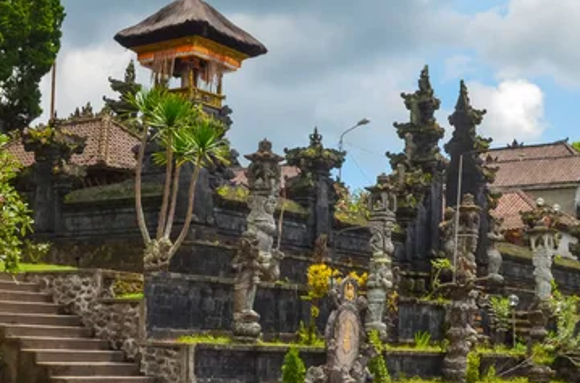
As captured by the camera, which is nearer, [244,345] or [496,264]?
[244,345]

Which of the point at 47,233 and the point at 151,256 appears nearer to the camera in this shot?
the point at 151,256

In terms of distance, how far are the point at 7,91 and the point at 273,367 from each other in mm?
15810

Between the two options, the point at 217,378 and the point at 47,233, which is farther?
the point at 47,233

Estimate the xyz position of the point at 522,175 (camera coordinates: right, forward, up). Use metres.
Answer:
(13.18, 61.01, 0.91)

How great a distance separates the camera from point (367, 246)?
100ft

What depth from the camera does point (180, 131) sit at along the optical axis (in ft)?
71.1

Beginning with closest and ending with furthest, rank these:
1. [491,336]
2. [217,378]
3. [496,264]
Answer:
[217,378] → [491,336] → [496,264]

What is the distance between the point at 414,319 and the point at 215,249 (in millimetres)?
4810

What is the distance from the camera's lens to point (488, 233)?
33.8 meters

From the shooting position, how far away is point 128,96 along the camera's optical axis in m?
22.1

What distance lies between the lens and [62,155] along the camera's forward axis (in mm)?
27221

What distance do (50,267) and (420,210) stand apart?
12.6 meters

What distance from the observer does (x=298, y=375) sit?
56.3 feet

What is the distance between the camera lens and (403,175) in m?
32.7

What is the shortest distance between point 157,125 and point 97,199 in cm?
485

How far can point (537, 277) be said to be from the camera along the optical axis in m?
30.0

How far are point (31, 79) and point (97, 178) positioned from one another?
3434 millimetres

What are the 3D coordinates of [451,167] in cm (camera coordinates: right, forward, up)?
(526, 3498, 79)

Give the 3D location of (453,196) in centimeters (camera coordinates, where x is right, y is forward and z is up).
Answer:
(534, 3515, -16)

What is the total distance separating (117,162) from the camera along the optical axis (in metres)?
32.0

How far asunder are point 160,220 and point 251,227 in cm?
221

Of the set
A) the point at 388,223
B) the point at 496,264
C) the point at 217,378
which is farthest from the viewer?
the point at 496,264
